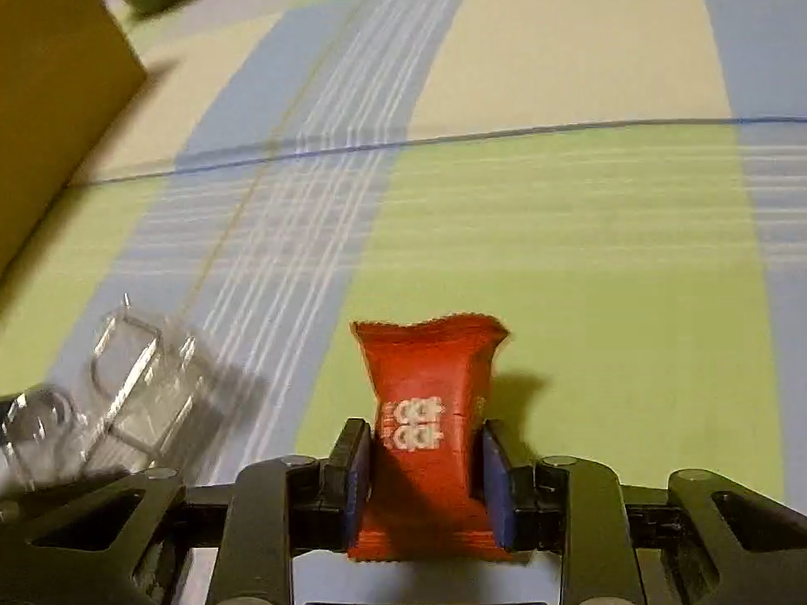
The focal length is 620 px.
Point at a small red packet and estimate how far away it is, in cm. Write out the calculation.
Location: (428, 373)
Edge pixels: (427, 321), (427, 556)
Apparent size = 556 - 321 = 235 px
Real size: about 5.4 cm
Depth = focal length * real size / apparent size = 620 * 5.4 / 235 = 14.2 cm
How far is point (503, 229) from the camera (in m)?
0.226
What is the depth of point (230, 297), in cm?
24.5
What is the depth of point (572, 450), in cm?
16.5
